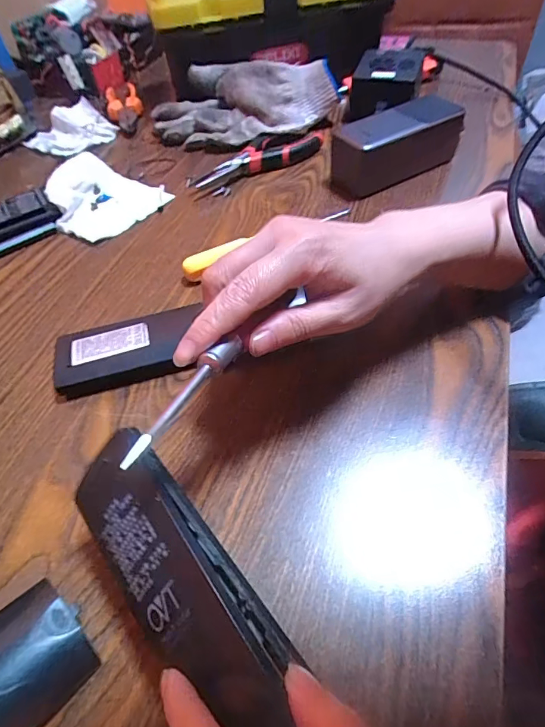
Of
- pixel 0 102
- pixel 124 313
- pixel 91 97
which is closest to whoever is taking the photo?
pixel 124 313

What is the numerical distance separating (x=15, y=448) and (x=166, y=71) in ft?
1.94

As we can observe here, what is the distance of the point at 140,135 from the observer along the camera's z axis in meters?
0.53

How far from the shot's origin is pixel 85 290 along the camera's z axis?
1.190 ft

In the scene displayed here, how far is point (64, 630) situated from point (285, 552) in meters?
0.11

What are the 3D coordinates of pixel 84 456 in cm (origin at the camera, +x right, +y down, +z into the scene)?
(-11.6, 5.7, 25.9)

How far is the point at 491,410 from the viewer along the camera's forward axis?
26.3 cm

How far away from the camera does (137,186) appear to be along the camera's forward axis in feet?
1.50

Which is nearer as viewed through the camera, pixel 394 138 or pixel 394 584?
pixel 394 584

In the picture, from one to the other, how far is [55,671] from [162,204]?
40.3 cm

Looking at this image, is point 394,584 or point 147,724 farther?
point 394,584

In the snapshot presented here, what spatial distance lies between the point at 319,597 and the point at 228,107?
0.52 metres

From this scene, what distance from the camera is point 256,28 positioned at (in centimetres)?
49.3

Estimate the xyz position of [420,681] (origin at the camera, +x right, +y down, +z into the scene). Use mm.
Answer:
(65, 138, 183)

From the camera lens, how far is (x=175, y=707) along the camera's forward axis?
139 millimetres

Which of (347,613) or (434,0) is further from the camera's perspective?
(434,0)

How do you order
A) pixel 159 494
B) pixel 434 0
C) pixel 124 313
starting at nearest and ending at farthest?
pixel 159 494 < pixel 124 313 < pixel 434 0

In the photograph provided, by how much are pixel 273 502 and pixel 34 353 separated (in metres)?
0.22

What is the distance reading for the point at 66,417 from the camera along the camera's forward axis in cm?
28.1

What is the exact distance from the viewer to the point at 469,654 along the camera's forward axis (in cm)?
18.7

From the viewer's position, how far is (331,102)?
50.4 centimetres

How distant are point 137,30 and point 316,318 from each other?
2.141 feet

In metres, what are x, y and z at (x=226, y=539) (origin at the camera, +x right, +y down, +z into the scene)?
(-0.025, 0.095, 0.226)
